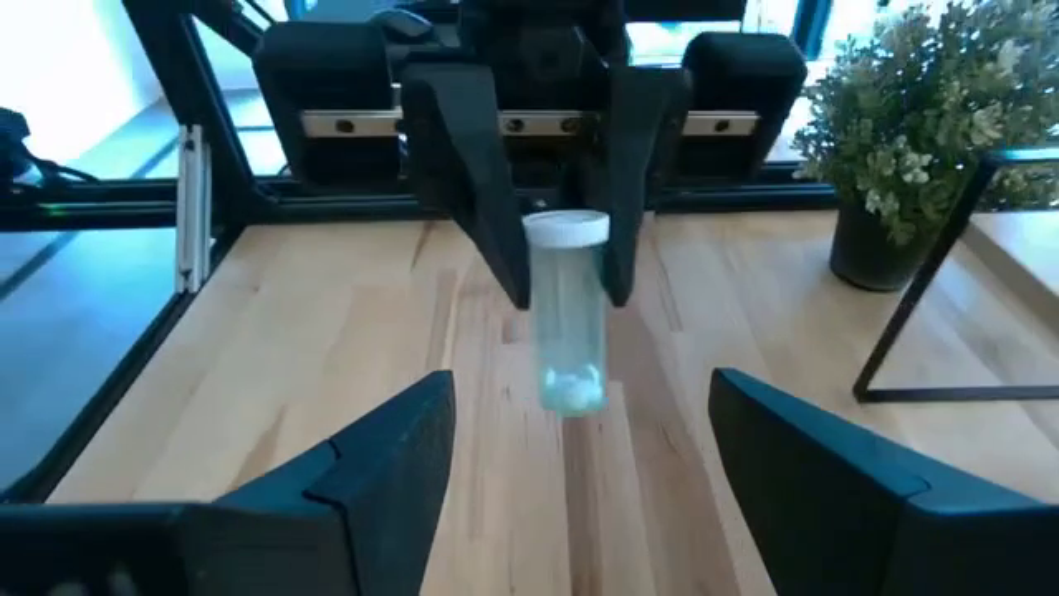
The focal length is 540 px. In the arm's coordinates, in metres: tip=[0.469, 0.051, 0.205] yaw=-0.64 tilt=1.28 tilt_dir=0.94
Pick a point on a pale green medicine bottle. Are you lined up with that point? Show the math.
Pale green medicine bottle: at (570, 331)
Spot straight below the gripper: below the picture
Error right in the picture ≈ -0.002 m
Error up in the picture ≈ 0.053 m
Picture right, in the arm's axes = (cos(yaw), sin(yaw)) = (cos(-0.64), sin(-0.64)) = (0.802, -0.597)
Picture up, in the arm's axes = (-sin(yaw), cos(yaw)) = (0.597, 0.802)
Move = error right × picture right + error up × picture up = -0.002 × (0.802, -0.597) + 0.053 × (0.597, 0.802) = (0.030, 0.044) m
New position = tip + move = (0.469, 0.051) + (0.030, 0.044) = (0.499, 0.095) m
Distance to move = √(0.030² + 0.044²) = 0.053 m
Lined up (within 0.02 m)? 0.053 ≥ 0.02, so no
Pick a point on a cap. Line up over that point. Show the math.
Cap: at (568, 230)
Spot straight below the gripper: below the picture
Error right in the picture ≈ -0.002 m
Error up in the picture ≈ 0.062 m
Picture right, in the arm's axes = (cos(yaw), sin(yaw)) = (cos(-0.64), sin(-0.64)) = (0.802, -0.597)
Picture up, in the arm's axes = (-sin(yaw), cos(yaw)) = (0.597, 0.802)
Move = error right × picture right + error up × picture up = -0.002 × (0.802, -0.597) + 0.062 × (0.597, 0.802) = (0.035, 0.051) m
New position = tip + move = (0.469, 0.051) + (0.035, 0.051) = (0.504, 0.102) m
Distance to move = √(0.035² + 0.051²) = 0.062 m
Already lined up (within 0.02 m)? 0.062 ≥ 0.02, so no
